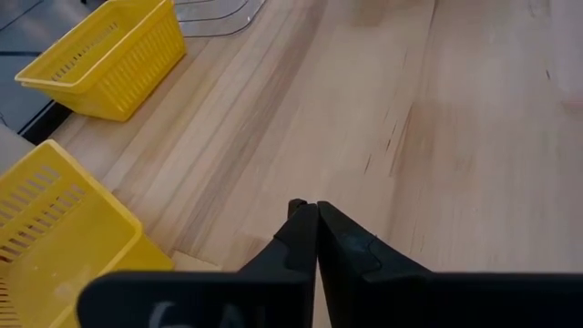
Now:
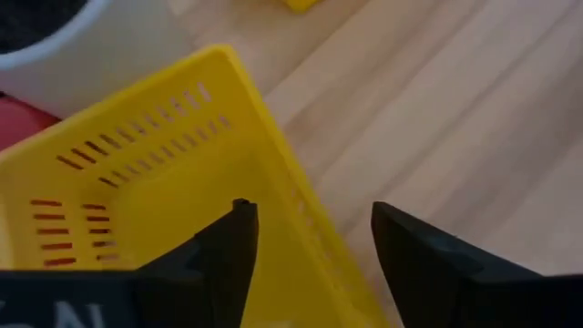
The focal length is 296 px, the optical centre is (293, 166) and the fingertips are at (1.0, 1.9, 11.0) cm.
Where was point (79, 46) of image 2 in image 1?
out of view
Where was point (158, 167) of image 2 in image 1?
[40, 236]
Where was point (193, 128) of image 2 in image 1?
[55, 199]
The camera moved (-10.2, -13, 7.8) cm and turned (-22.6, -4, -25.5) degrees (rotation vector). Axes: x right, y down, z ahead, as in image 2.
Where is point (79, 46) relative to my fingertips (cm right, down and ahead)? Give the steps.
In image 1: out of view, so can't triangulate
Estimated depth ~ 12.4 cm
Right of the camera ~ -9.1 cm
Down from the camera ~ -5.1 cm
From the fingertips = (right, down, depth) - fingertips = (-9.1, -5.1, 12.4) - (1.0, 1.9, 11.0) = (-10.1, -7.0, 1.4) cm
Between the fingers? no
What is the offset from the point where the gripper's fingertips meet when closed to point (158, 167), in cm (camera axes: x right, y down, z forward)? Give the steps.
In image 1: (40, 236)
Lens distortion: small
Corrected for the turn = (40, 236) rotated by (22.6, 4, 25.5) degrees = (81, 9)
Shift in y = 9 - 167 = -158 px
Pixels from centre = 9 - 166 = -157 px
Depth = (focal length * move down - pixels from centre * move ahead) / shift = (296 * (-13) - (-157) * 7.8) / (-158) = (-3848 - (-1224.6)) / (-158) = -2623.4 / (-158) = 16.6 cm
Right of the camera = (x - centre x) * depth / focal length = (158 - 293) * 16.6 / 296 = -7.6 cm
Down from the camera = (y - centre y) * depth / focal length = (167 - 166) * 16.6 / 296 = 0.1 cm
From the fingertips = (right, down, depth) - fingertips = (-7.6, 0.1, 16.6) - (1.0, 1.9, 11.0) = (-8.6, -1.8, 5.6) cm
Between the fingers? no
